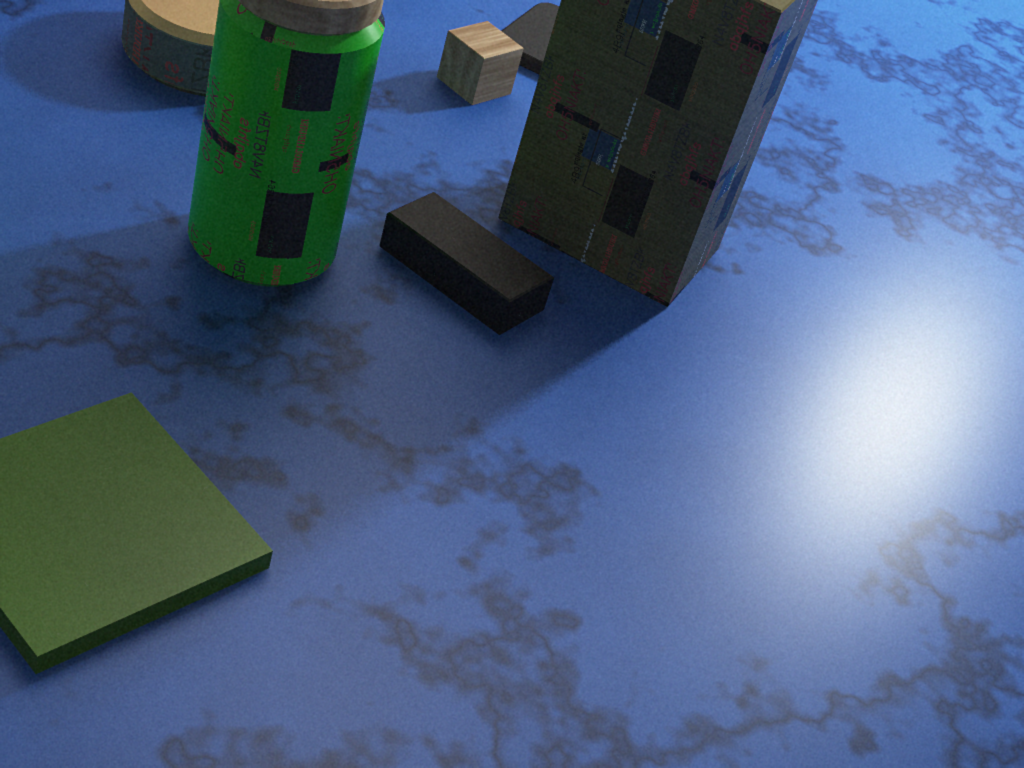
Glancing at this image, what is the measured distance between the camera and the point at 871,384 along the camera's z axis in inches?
30.04

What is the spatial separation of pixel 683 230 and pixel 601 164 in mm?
48

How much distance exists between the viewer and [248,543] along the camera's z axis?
23.03 inches

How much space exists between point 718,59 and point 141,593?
0.328 m

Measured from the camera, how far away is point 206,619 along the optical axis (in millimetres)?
567

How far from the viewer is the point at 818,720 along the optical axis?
1.967 ft

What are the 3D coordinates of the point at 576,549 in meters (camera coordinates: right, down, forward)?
(0.025, 0.064, 0.636)

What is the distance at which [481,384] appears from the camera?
0.696 meters

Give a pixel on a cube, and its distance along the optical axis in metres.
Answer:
[479,62], 0.849 metres

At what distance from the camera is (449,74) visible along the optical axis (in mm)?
868

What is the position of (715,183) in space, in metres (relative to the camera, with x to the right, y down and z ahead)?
(0.090, -0.088, 0.724)

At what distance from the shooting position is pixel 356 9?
628 mm

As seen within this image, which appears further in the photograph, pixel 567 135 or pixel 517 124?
pixel 517 124

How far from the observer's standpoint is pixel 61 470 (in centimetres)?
59.0

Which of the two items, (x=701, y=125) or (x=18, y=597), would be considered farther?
(x=701, y=125)

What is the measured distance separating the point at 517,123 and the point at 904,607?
1.123 ft

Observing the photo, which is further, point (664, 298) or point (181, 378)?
point (664, 298)

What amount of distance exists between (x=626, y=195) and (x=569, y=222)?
0.116 ft
